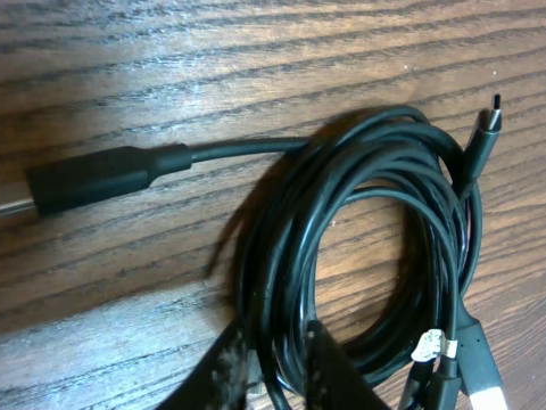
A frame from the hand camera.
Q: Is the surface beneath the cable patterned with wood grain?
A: Yes, it is.
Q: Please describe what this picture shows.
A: The picture shows a coiled black cable with several connectors resting on a brown wood-grain surface, with dark, blurred shapes at the bottom edge.
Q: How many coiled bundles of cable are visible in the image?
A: There is one coiled bundle of cable.
Q: How far is the surface at column 468, row 370 from where the picture was taken?
A: Maybe 5.2 inches.
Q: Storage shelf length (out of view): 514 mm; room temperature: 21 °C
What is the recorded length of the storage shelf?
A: 514 mm
Q: quick check: the coil at column 373, row 228 or the black USB plug at column 66, row 187 closer to cam?
A: That's the black USB plug.
Q: From the camera's point of view, is the surface at column 512, row 314 or the surface at column 412, row 19 farther away?
A: Farther: the surface at column 512, row 314
